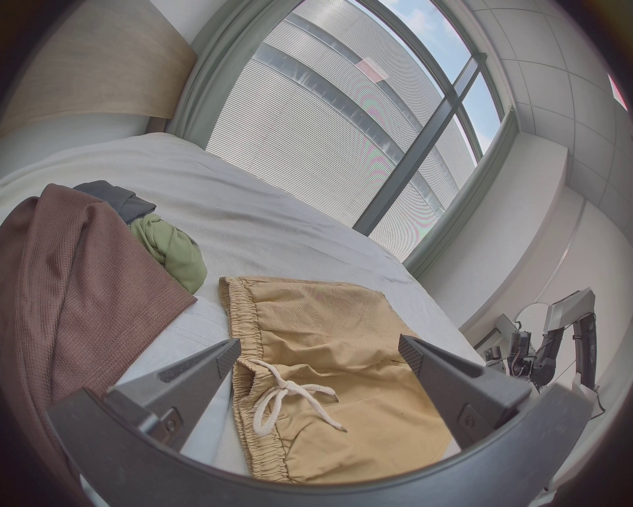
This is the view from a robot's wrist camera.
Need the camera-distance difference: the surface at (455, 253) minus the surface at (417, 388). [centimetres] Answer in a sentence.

The surface at (455, 253) is farther by 141.0 centimeters.

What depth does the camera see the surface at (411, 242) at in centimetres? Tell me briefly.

Approximately 171.1 centimeters.

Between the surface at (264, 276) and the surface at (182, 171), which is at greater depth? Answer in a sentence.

That's the surface at (182, 171).

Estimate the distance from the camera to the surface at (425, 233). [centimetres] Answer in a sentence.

The depth is 169.6 centimeters.

